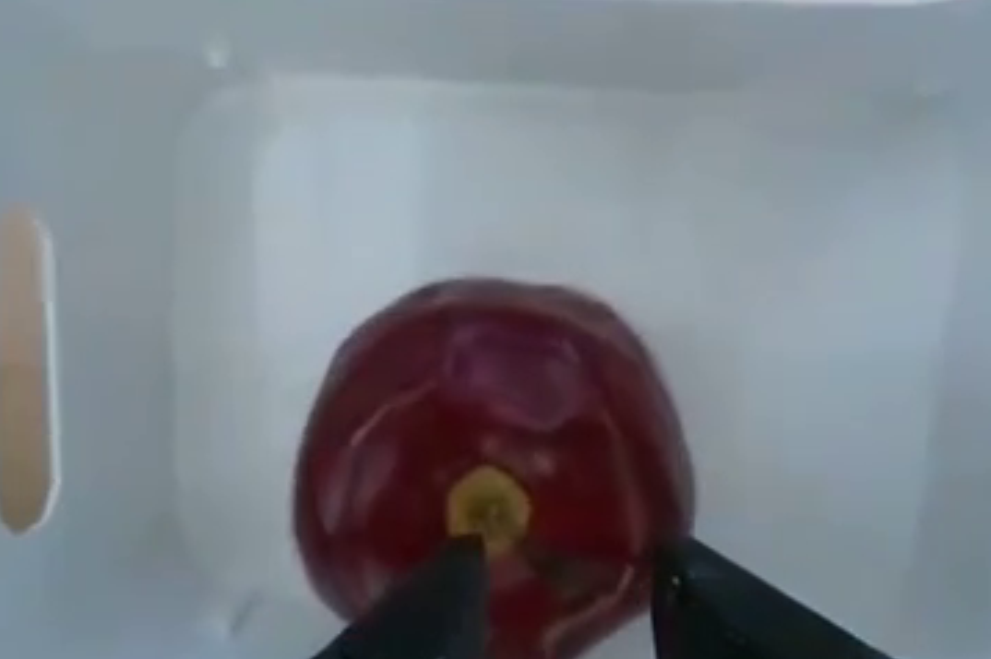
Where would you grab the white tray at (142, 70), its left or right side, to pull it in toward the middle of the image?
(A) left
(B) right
(B)
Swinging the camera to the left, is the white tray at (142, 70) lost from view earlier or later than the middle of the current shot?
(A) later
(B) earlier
(A)
